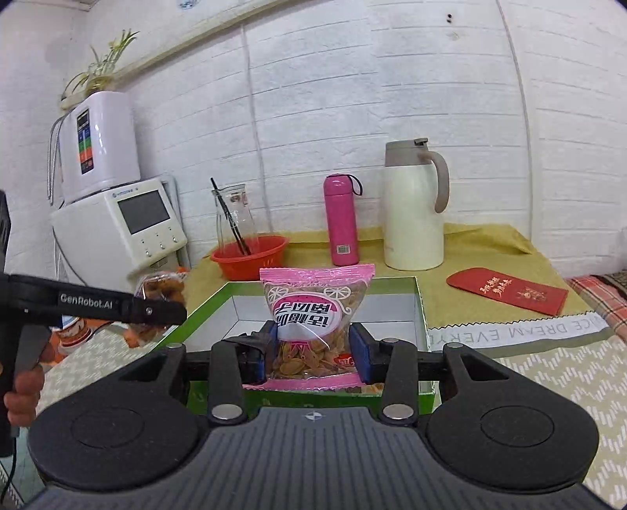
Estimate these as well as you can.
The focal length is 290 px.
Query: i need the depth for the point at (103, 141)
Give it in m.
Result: It's about 0.58 m away.
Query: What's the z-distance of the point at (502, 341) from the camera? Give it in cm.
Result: The camera is 30 cm from the point at (502, 341).
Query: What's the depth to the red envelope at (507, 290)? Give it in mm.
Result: Roughly 409 mm.
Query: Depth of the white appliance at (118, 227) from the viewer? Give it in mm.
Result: It's 604 mm away.
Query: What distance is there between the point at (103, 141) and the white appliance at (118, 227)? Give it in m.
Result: Just about 0.24 m.
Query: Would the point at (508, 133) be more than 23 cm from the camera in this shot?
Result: yes
